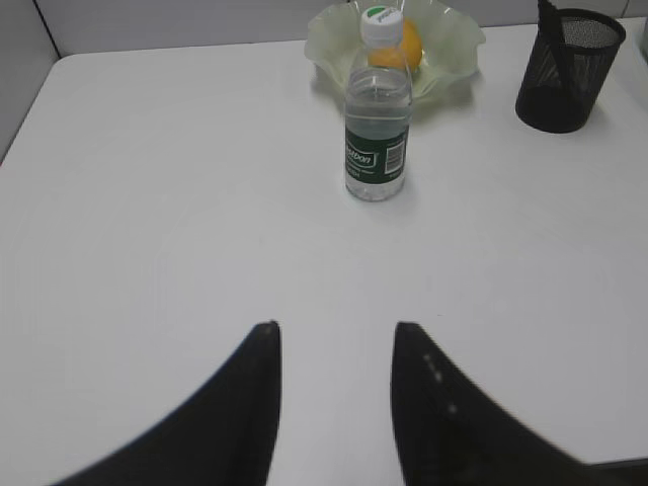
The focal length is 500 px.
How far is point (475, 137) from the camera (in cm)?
54.6
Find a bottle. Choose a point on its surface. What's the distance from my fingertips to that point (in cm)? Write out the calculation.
Where the fingertips would meet: pixel (335, 373), depth ~ 12.0 cm
Bottle: pixel (379, 90), depth ~ 40.3 cm
Ahead = object depth - fingertip depth = 40.3 - 12.0 = 28.3 cm
Right of the fingertips ~ 4.2 cm
Down from the fingertips ~ -14.5 cm
Straight-line distance = sqrt(ahead**2 + right**2 + down**2) = sqrt(28.3**2 + 4.2**2 + (-14.5)**2) = 32.1 cm
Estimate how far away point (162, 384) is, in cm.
36.4
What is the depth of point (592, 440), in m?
0.332
